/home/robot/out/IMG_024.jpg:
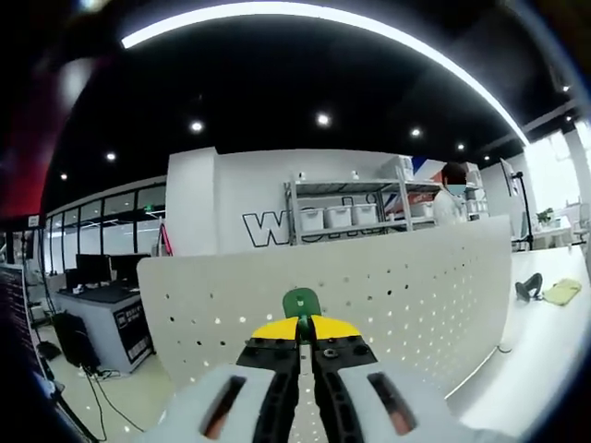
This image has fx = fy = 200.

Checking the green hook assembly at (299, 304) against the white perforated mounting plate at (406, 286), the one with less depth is the green hook assembly.
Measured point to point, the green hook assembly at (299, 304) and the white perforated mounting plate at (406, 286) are 0.5 feet apart.
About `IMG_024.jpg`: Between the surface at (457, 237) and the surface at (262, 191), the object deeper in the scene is the surface at (262, 191).
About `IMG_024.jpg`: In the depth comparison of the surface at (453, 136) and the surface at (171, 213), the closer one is the surface at (171, 213).
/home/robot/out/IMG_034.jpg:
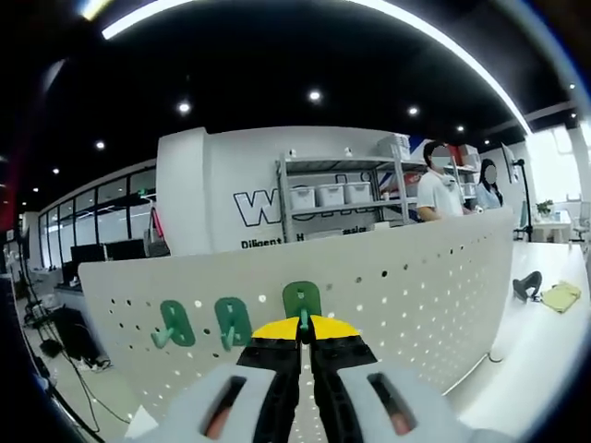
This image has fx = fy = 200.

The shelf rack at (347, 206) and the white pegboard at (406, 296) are 6.7 feet apart.
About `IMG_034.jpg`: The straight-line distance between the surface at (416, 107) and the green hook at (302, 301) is 12.7 feet.
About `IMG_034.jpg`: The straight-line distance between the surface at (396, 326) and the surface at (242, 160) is 8.9 feet.
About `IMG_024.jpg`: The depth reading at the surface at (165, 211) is 9.1 feet.
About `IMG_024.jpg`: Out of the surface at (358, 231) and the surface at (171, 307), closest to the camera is the surface at (171, 307).
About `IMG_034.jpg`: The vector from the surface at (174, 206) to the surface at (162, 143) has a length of 3.1 feet.
